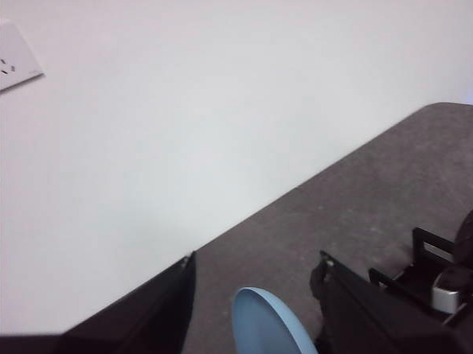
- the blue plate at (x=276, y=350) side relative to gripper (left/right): right
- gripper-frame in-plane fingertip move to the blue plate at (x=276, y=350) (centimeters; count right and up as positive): (2.6, -28.9)
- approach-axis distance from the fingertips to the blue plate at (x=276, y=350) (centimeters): 25.6
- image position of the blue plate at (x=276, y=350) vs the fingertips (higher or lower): lower
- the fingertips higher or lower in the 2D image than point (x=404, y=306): higher
